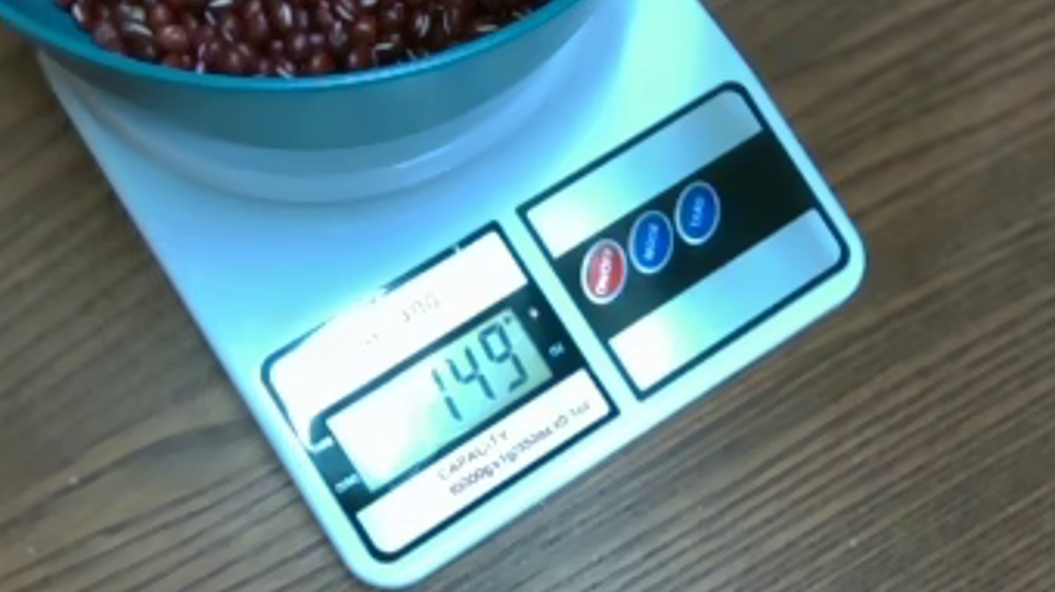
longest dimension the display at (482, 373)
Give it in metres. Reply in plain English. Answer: The length of the display at (482, 373) is about 0.051 meters.
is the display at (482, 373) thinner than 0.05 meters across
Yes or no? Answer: yes
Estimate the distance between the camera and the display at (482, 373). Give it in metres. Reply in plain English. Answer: In camera coordinates, the display at (482, 373) has a depth of 0.242 meters.
